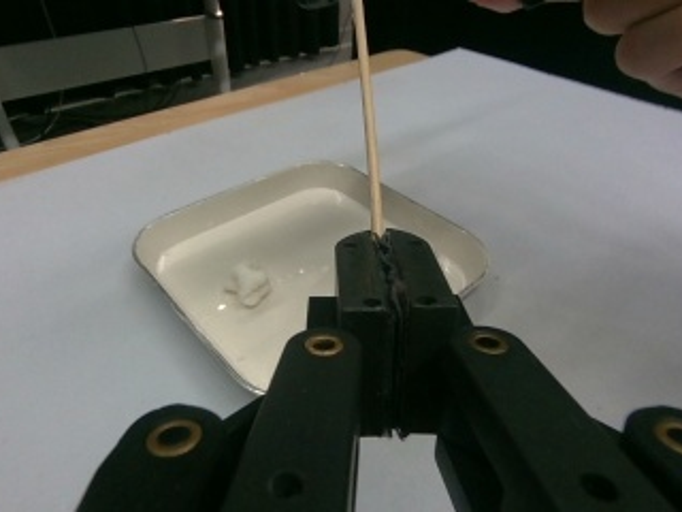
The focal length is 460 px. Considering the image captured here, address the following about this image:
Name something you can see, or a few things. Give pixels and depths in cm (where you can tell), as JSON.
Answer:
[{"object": "shallow white square tray", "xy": [192, 240], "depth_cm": 27.5}, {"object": "thin wooden skewer", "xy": [367, 109]}]

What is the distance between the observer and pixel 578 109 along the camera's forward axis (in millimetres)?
444

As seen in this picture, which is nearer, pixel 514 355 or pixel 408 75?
pixel 514 355

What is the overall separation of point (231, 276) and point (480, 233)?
0.15m

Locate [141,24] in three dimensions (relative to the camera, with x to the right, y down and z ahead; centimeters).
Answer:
(-68.7, -79.8, 157.6)

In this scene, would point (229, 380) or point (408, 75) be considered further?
point (408, 75)

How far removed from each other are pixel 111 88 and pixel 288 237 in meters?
1.92

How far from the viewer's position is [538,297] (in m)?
0.25

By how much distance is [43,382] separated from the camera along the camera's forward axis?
0.655ft

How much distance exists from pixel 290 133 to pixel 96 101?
5.877ft

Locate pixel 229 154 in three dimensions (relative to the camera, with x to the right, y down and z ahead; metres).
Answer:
(-0.088, -0.079, 0.362)

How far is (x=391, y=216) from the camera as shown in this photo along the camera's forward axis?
0.29 meters

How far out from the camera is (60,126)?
1684 mm

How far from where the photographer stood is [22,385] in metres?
0.20

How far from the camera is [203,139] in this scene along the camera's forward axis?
15.05 inches

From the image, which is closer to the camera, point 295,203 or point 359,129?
point 295,203

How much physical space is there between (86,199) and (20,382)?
0.15 meters

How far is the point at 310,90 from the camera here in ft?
1.64
